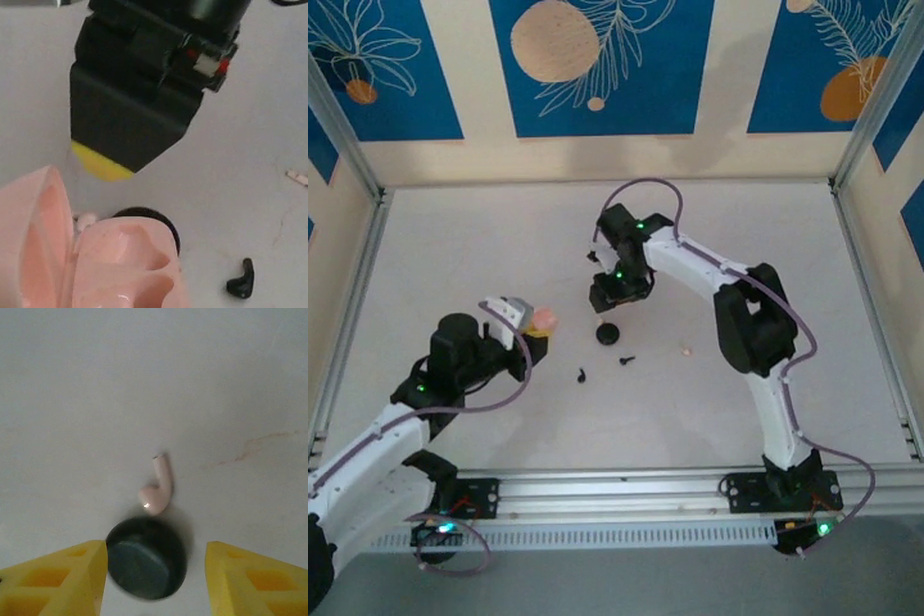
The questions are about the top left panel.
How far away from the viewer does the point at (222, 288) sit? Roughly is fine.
About 283 mm.
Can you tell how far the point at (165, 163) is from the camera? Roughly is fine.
About 349 mm.
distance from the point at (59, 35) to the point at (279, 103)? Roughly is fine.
About 219 mm.
